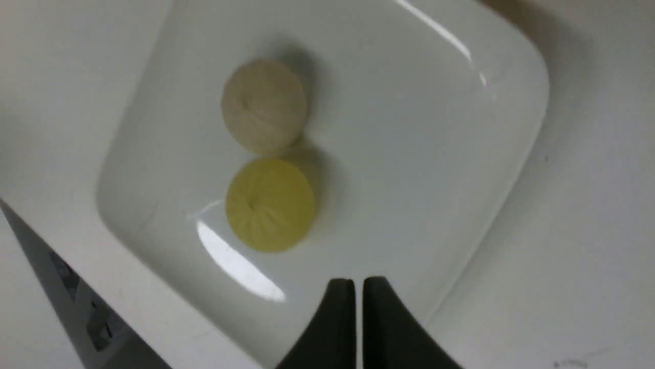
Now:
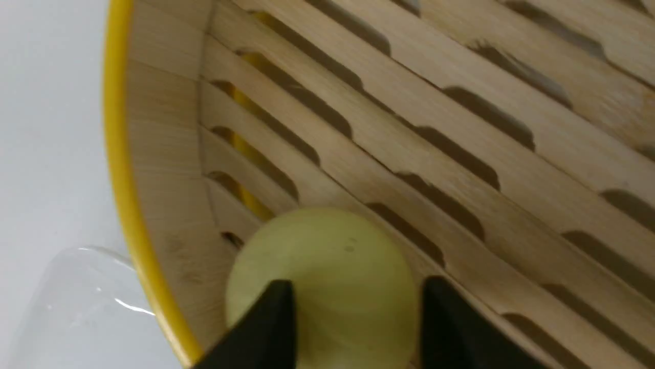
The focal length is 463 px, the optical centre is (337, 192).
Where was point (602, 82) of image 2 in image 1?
out of view
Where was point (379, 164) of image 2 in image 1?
out of view
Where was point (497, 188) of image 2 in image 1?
out of view
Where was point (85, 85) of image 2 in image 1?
out of view
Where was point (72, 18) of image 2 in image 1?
out of view
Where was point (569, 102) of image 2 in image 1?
out of view
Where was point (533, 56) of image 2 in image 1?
out of view
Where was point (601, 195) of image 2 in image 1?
out of view
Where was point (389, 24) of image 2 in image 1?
out of view
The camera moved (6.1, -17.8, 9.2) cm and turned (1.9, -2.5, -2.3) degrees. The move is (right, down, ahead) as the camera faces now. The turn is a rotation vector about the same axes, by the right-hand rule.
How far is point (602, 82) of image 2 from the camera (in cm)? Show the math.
In image 1: out of view, so can't triangulate
Depth ≈ 12.3 cm
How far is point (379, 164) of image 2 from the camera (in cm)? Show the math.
In image 1: out of view, so can't triangulate
Depth ≈ 14.8 cm
